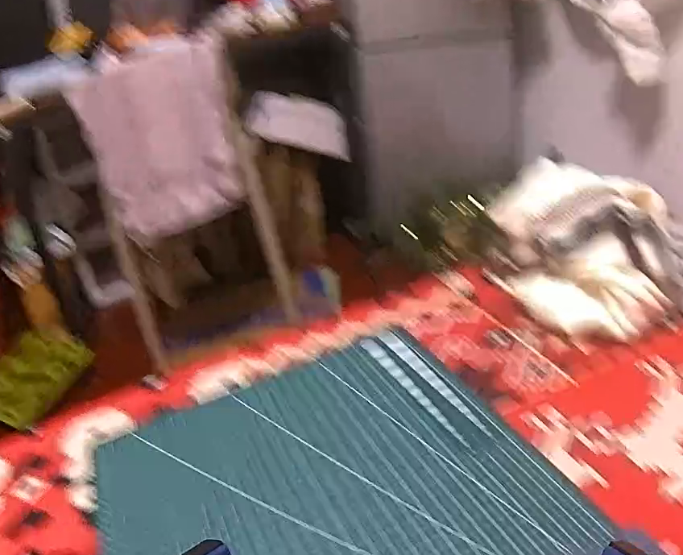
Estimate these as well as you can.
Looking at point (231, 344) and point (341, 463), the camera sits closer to point (341, 463).
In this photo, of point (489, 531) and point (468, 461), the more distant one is point (468, 461).
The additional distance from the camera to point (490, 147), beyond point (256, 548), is 59.9 inches.
